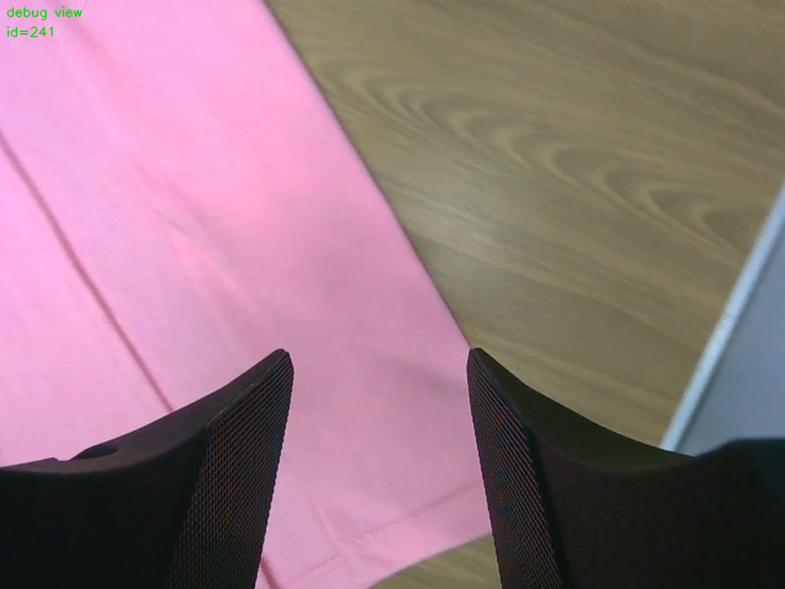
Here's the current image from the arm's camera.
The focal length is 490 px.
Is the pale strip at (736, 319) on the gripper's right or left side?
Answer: Should be right.
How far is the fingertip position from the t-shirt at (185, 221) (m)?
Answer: That's about 0.139 m.
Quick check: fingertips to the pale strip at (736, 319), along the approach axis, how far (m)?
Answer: Estimated 0.060 m.
